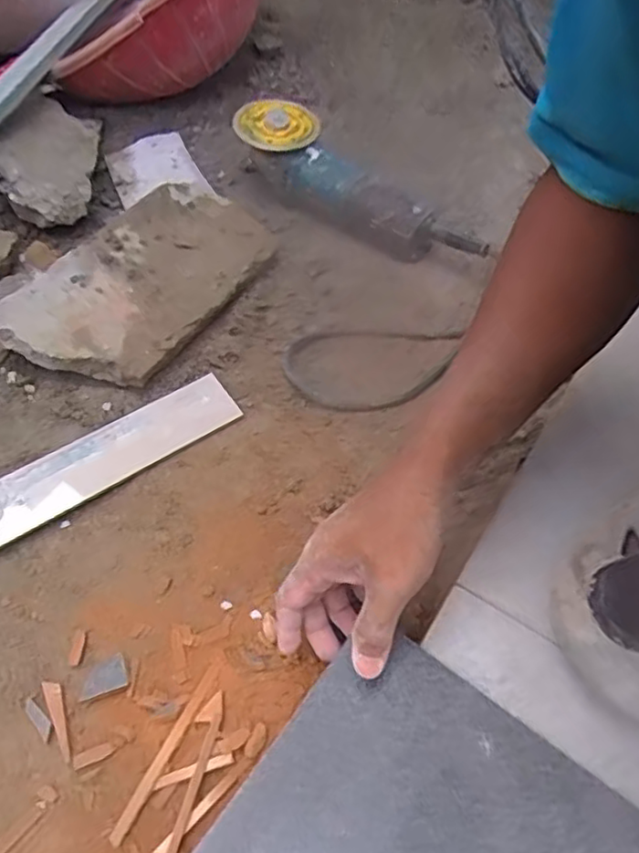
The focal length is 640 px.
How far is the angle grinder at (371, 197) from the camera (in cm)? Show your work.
Edges: (272, 99), (482, 256)
Physical size ≈ 31.3 cm
Size in pixels = √((482 − 272)² + (256 − 99)²) = 262 px
Depth = focal length × physical size ÷ size in pixels = 640 × 31.3 ÷ 262 = 76.5 cm
